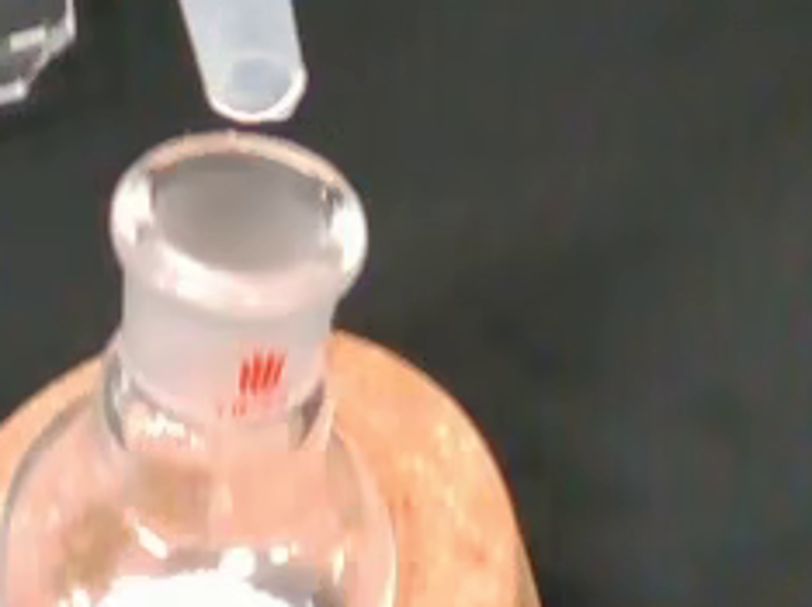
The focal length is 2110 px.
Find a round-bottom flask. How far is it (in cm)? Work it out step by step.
Position in the image: (192, 549)
Endpoints: (22, 463), (359, 463)
Span in pixels = 359 - 22 = 337 px
Real span ~ 4.0 cm
Distance from the camera = focal length * real span / span in pixels = 2110 * 4.0 / 337 = 25.0 cm
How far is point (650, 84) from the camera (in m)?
0.336
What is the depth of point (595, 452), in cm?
29.5
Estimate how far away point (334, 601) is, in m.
0.247
